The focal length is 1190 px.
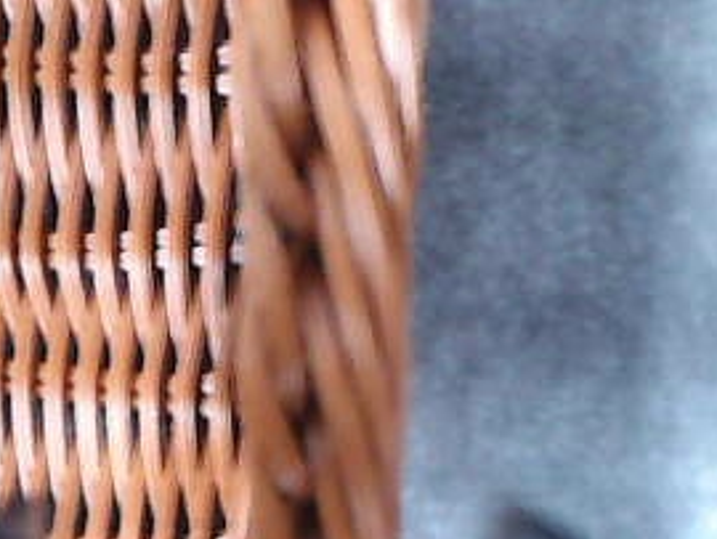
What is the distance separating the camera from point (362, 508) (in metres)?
0.103

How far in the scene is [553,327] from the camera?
0.153m

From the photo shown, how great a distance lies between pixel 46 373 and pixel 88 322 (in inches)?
0.44

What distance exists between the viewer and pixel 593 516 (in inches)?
6.10

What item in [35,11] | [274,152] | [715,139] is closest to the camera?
[274,152]

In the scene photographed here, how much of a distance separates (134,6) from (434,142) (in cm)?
4.6

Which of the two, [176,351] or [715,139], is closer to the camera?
[715,139]

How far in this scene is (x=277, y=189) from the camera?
0.320ft

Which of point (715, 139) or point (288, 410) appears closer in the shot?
point (288, 410)

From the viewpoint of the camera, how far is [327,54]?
0.096 m

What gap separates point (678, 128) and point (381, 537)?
0.221 feet

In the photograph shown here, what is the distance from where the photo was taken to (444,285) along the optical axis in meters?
0.156

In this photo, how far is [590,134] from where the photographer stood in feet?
0.486

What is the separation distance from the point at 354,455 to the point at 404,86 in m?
0.031

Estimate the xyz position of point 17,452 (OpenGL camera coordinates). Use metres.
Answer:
(-0.052, -0.028, -0.179)

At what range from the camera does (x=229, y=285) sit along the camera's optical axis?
0.166 metres

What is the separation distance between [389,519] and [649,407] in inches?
2.23

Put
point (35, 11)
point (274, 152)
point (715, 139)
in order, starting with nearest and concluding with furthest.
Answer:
point (274, 152) < point (715, 139) < point (35, 11)

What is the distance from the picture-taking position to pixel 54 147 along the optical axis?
16.9 centimetres

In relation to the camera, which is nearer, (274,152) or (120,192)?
(274,152)

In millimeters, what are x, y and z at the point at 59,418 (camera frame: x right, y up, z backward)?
(-44, -22, -176)

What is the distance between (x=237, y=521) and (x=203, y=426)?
55mm

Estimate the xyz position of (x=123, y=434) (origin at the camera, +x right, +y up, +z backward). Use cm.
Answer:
(-3.4, -2.4, -17.2)
